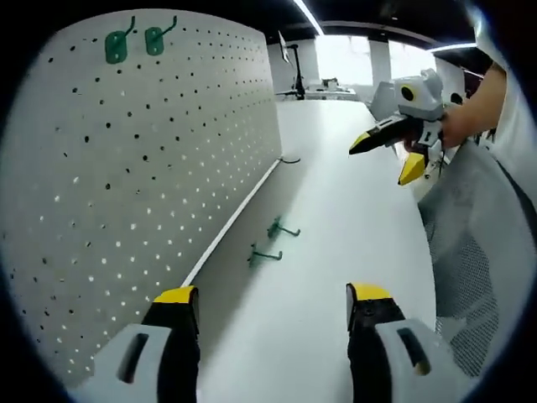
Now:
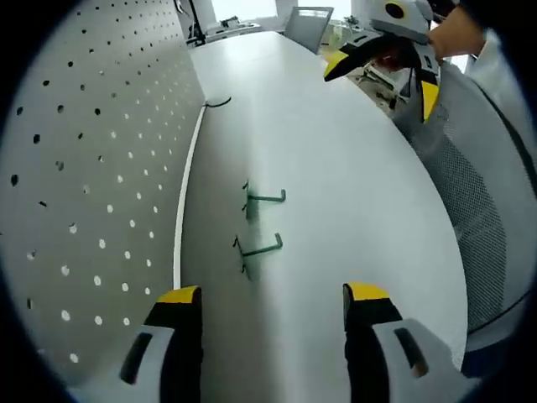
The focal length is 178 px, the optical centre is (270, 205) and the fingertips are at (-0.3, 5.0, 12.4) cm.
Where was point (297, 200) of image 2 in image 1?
[307, 238]
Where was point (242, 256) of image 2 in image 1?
[253, 252]
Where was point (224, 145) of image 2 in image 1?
[278, 191]
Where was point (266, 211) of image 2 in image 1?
[282, 237]
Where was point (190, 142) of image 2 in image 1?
[252, 188]
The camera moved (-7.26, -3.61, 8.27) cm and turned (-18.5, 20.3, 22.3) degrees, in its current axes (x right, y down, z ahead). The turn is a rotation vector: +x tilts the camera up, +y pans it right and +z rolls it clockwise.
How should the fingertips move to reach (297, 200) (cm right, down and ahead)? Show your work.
In image 1: (307, 238)
Lens distortion: small
Without the rotation = (307, 238) rotated by (18.5, -20.3, -22.3) degrees = (243, 177)
Disparity in x = 243 - 297 = -54 px
Pixels from centre = 243 - 270 = -27 px
Depth = (focal length · move right - pixels from centre · move ahead) / disparity = (178 · (-7.26) - (-27) · 8.27) / (-54) = (-1292.28 - (-223.29)) / (-54) = -1068.99 / (-54) = 19.8 cm
Right of the camera = (x - centre x) · depth / focal length = (297 - 270) · 19.8 / 178 = 3.0 cm
Down from the camera = (y - centre y) · depth / focal length = (200 - 205) · 19.8 / 178 = -0.6 cm
From the fingertips = (right, down, depth) - fingertips = (3.0, -0.6, 19.8) - (-0.3, 5.0, 12.4) = (3.3, -5.6, 7.4) cm
Between the fingers? no
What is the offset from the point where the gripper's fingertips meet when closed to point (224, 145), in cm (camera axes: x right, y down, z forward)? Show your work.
In image 1: (278, 191)
Lens distortion: too large to triangulate
Depth ≈ 24.6 cm
Right of the camera ≈ -6.8 cm
Down from the camera ≈ -8.8 cm
From the fingertips = (right, down, depth) - fingertips = (-6.8, -8.8, 24.6) - (-0.3, 5.0, 12.4) = (-6.5, -13.8, 12.2) cm
Between the fingers? no
